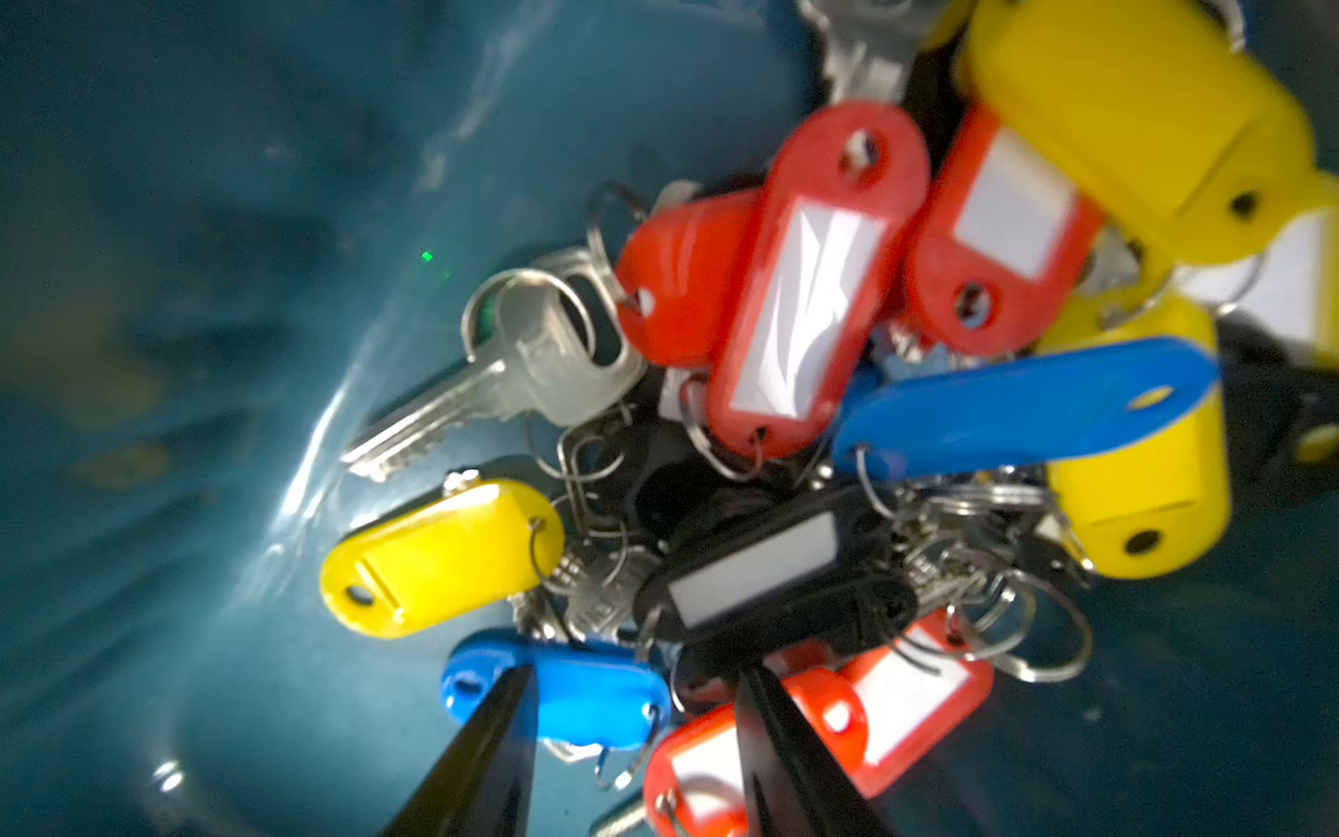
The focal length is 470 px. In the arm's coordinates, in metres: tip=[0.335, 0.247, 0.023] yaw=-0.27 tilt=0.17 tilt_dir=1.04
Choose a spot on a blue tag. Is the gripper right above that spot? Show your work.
Blue tag: pixel (579, 696)
Going straight down, the gripper lands at: (653, 684)
Offset right in the image ≈ -0.016 m
Offset up in the image ≈ -0.002 m
Image right, in the arm's axes = (cos(yaw), sin(yaw)) = (cos(-0.27), sin(-0.27)) = (0.964, -0.267)
Image up, in the arm's axes = (-sin(yaw), cos(yaw)) = (0.267, 0.964)
Move = offset right · image right + offset up · image up = -0.016 · (0.964, -0.267) + (-0.002) · (0.267, 0.964) = (-0.016, 0.002) m
New position = tip + move = (0.335, 0.247) + (-0.016, 0.002) = (0.319, 0.249) m
Length of the move = √((-0.016)² + 0.002²) = 0.016 m
Lined up (within 0.02 m)? 0.016 < 0.02, so yes
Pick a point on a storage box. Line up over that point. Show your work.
Storage box: pixel (182, 363)
Going straight down, the gripper lands at: (653, 684)
Offset right in the image ≈ -0.060 m
Offset up in the image ≈ 0.065 m
Image right, in the arm's axes = (cos(yaw), sin(yaw)) = (cos(-0.27), sin(-0.27)) = (0.964, -0.267)
Image up, in the arm's axes = (-sin(yaw), cos(yaw)) = (0.267, 0.964)
Move = offset right · image right + offset up · image up = -0.060 · (0.964, -0.267) + 0.065 · (0.267, 0.964) = (-0.040, 0.079) m
New position = tip + move = (0.335, 0.247) + (-0.040, 0.079) = (0.295, 0.326) m
Length of the move = √((-0.040)² + 0.079²) = 0.089 m
Lined up to begin with (within 0.02 m)? 0.089 ≥ 0.02, so no
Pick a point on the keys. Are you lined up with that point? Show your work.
Keys: pixel (796, 326)
Going straight down, the gripper lands at: (653, 684)
Offset right in the image ≈ 0.018 m
Offset up in the image ≈ 0.068 m
Image right, in the arm's axes = (cos(yaw), sin(yaw)) = (cos(-0.27), sin(-0.27)) = (0.964, -0.267)
Image up, in the arm's axes = (-sin(yaw), cos(yaw)) = (0.267, 0.964)
Move = offset right · image right + offset up · image up = 0.018 · (0.964, -0.267) + 0.068 · (0.267, 0.964) = (0.036, 0.061) m
New position = tip + move = (0.335, 0.247) + (0.036, 0.061) = (0.371, 0.308) m
Length of the move = √(0.036² + 0.061²) = 0.071 m
Lined up (within 0.02 m)? 0.071 ≥ 0.02, so no
